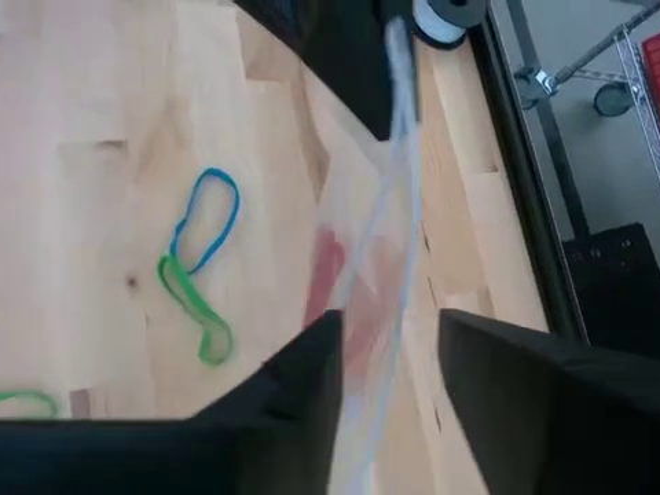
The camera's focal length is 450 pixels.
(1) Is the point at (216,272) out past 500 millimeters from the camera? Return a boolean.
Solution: false
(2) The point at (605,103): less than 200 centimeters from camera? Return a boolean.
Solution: true
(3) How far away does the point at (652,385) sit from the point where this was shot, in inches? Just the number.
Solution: 2
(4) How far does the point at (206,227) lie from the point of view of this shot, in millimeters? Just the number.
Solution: 306
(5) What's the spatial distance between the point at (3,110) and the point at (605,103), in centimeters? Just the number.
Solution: 178
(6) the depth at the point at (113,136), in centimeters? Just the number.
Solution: 30
